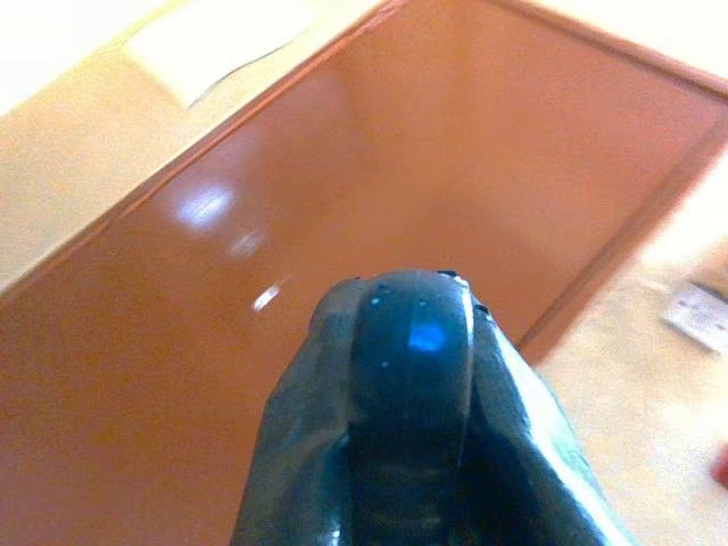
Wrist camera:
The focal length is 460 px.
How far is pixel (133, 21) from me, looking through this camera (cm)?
115.2

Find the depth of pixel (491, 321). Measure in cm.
7.6

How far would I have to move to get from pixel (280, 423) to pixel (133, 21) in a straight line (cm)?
137.9

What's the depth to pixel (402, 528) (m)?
0.062

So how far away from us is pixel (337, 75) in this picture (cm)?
92.8

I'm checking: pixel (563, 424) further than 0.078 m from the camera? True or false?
False.

